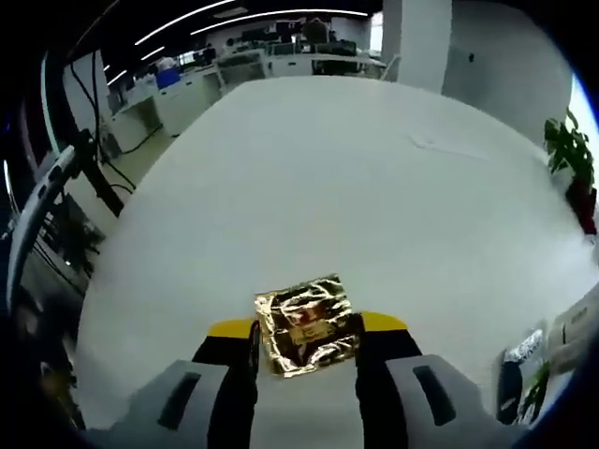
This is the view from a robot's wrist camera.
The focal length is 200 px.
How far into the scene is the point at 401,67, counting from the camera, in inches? 64.7
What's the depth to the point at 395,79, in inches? 71.0
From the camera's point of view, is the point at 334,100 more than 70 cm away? Nope
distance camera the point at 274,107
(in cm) 37.9
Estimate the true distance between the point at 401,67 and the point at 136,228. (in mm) 2805
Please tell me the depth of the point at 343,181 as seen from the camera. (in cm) 20.9
